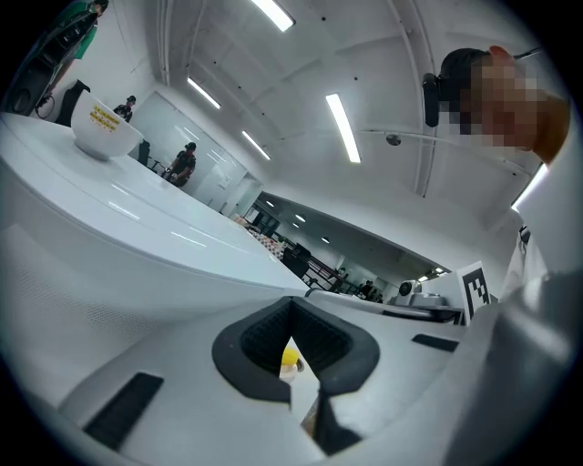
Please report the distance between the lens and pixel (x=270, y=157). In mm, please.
4165 mm
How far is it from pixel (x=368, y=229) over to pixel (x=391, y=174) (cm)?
141.6 cm
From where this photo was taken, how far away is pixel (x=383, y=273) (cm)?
427.1 cm
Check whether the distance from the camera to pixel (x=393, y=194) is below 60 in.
No
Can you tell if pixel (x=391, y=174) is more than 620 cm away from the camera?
No
